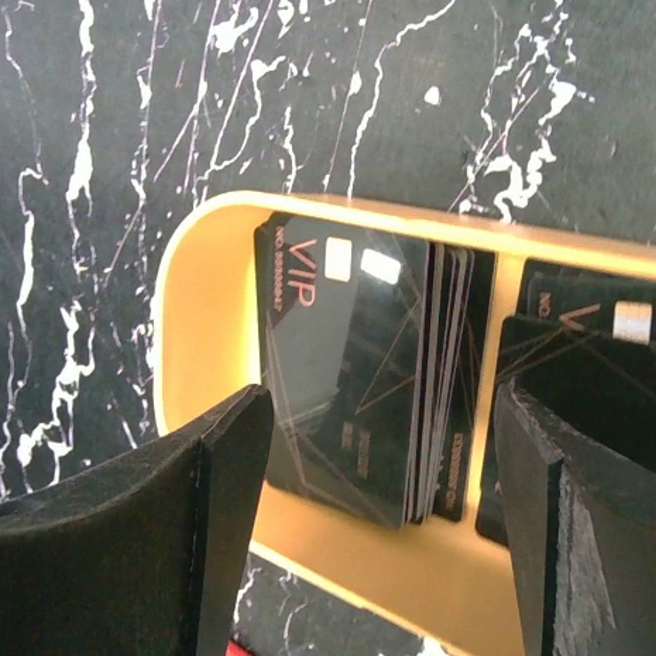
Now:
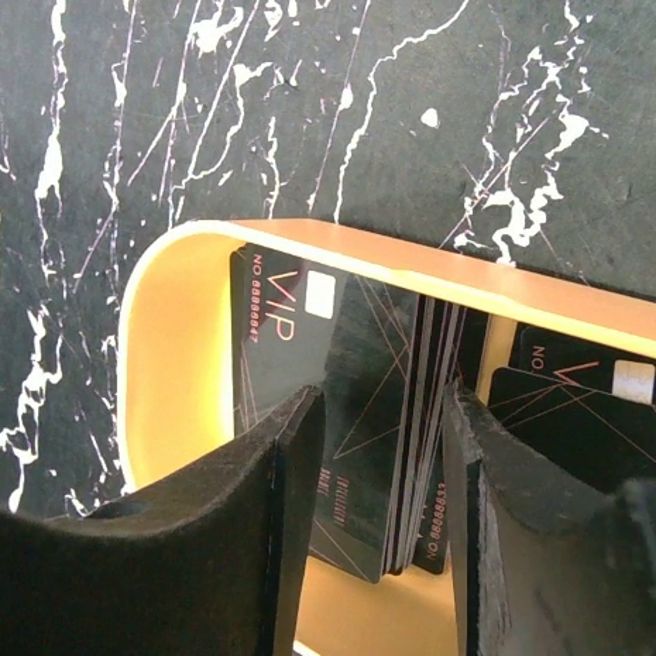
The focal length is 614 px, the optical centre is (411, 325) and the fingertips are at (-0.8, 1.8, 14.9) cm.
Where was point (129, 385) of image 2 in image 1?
[163, 363]
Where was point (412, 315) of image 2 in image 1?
[423, 266]
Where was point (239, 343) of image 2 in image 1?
[264, 314]
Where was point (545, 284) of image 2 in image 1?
[544, 232]
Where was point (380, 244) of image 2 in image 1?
[391, 206]
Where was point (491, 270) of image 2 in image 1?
[494, 225]
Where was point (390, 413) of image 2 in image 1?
[406, 366]
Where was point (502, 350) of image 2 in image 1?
[510, 299]
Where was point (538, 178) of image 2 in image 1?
[532, 143]
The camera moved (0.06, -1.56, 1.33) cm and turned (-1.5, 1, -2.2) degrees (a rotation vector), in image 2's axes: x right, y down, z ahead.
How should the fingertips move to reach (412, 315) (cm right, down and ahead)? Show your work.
Same point in image 1: (423, 266)
Lens distortion: small
Without the rotation = (423, 266) rotated by (1.5, -1, 2.2) degrees = (415, 250)
Parallax in y = 250 - 315 = -65 px
Pixels from centre = 250 - 325 = -75 px
Depth = (focal length * move down - pixels from centre * move ahead) / parallax = (614 * (-1.56) - (-75) * 1.33) / (-65) = (-957.84 - (-99.75)) / (-65) = -858.09 / (-65) = 13.2 cm
Right of the camera = (x - centre x) * depth / focal length = (412 - 411) * 13.2 / 614 = 0.0 cm
Down from the camera = (y - centre y) * depth / focal length = (315 - 325) * 13.2 / 614 = -0.2 cm
Offset = (right, down, depth) - fingertips = (0.0, -0.2, 13.2) - (-0.8, 1.8, 14.9) = (0.8, -2.0, -1.7) cm
Between the fingers? no
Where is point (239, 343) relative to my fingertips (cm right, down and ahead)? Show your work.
Same point in image 1: (264, 314)
Lens distortion: small
Without the rotation = (264, 314) rotated by (1.5, -1, 2.2) degrees = (253, 292)
Parallax in y = 292 - 343 = -51 px
Pixels from centre = 292 - 325 = -33 px
Depth = (focal length * move down - pixels from centre * move ahead) / parallax = (614 * (-1.56) - (-33) * 1.33) / (-51) = (-957.84 - (-43.89)) / (-51) = -913.95 / (-51) = 17.9 cm
Right of the camera = (x - centre x) * depth / focal length = (239 - 411) * 17.9 / 614 = -5.0 cm
Down from the camera = (y - centre y) * depth / focal length = (343 - 325) * 17.9 / 614 = 0.5 cm
Offset = (right, down, depth) - fingertips = (-5.0, 0.5, 17.9) - (-0.8, 1.8, 14.9) = (-4.2, -1.3, 3.0) cm
Between the fingers? no
